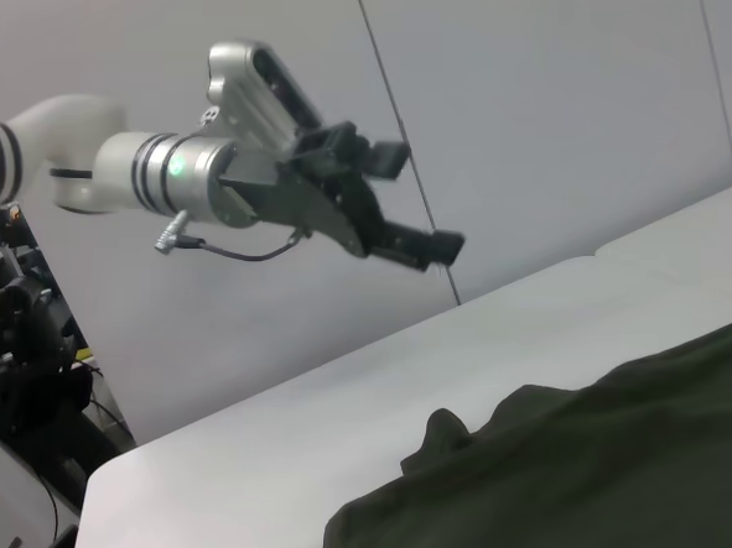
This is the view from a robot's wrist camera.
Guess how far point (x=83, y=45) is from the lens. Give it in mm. From the viewpoint of this photo, point (x=83, y=45) is 742 millimeters away.
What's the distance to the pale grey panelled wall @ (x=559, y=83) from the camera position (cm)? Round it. Seen from the camera, the pale grey panelled wall @ (x=559, y=83) lies at a depth of 86 centimeters.
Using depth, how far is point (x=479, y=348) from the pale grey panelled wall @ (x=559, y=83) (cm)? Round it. As the crow flies, point (x=479, y=348) to the pale grey panelled wall @ (x=559, y=83) is 33 centimeters.
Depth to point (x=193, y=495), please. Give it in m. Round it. In this image, the depth of point (x=193, y=495) is roughly 0.67 meters.
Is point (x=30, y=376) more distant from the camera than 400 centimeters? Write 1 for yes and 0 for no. 0
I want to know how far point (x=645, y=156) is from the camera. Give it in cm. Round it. The camera sees point (x=645, y=156) at a depth of 91 centimeters.
